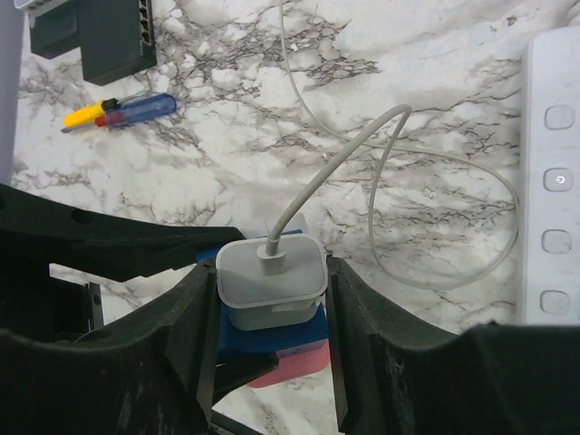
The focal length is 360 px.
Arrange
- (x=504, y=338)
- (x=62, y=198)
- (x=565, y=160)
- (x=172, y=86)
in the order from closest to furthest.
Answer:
(x=504, y=338) < (x=565, y=160) < (x=172, y=86) < (x=62, y=198)

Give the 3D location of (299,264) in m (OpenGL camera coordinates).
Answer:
(0.002, -0.016, -0.133)

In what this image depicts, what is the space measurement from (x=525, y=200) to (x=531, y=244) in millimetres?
31

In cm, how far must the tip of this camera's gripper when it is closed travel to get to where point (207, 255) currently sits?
5.8

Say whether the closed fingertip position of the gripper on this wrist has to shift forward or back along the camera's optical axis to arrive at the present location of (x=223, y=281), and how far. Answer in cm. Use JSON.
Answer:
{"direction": "back", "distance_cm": 1.8}

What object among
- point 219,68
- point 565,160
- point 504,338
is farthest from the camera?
point 219,68

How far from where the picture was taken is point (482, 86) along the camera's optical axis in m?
0.282

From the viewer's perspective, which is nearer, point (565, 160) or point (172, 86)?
point (565, 160)

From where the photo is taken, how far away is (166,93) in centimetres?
39.9

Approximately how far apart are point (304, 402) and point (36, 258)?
289mm

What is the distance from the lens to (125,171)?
448 mm

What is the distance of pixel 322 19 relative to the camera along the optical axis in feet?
1.105

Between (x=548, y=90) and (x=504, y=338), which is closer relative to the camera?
(x=504, y=338)

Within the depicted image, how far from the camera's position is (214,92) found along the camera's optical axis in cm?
38.9

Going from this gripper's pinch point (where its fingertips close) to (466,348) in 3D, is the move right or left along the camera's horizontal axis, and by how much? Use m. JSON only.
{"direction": "right", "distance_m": 0.024}

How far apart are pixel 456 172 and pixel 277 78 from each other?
19.4 centimetres

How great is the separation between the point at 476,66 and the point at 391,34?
7.8 centimetres

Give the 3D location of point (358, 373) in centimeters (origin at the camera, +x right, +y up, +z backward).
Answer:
(1.5, -3.5, -8.1)

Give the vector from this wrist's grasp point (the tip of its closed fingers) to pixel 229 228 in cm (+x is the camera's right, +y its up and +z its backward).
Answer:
(-2.8, 1.5, -4.5)

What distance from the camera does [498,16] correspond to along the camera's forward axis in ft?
0.906

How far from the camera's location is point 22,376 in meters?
0.041

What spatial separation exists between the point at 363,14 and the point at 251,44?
0.389 ft

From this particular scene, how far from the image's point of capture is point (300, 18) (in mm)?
346

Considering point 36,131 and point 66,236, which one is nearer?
point 66,236

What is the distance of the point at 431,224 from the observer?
0.985 feet

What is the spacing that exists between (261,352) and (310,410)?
0.224m

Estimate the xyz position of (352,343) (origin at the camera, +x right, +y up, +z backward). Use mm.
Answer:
(15, -31, -89)
